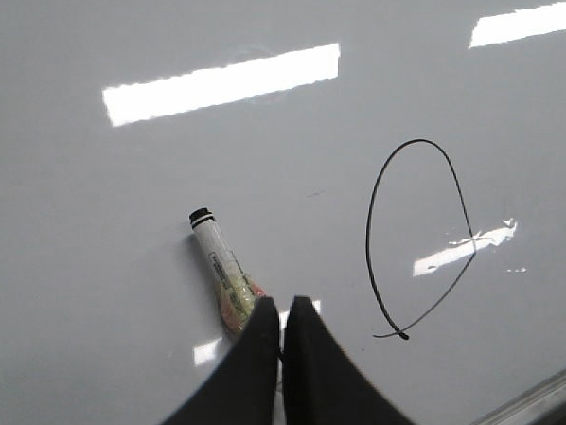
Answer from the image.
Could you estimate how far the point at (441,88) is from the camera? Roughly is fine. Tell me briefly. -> 39 centimetres from the camera.
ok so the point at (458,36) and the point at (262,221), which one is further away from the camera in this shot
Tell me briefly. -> The point at (458,36) is more distant.
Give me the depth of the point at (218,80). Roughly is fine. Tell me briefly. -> Estimated at 34 centimetres.
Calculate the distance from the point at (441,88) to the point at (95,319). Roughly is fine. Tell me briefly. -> Just about 32 centimetres.
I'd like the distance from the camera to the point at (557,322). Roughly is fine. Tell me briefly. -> It's roughly 36 centimetres from the lens.
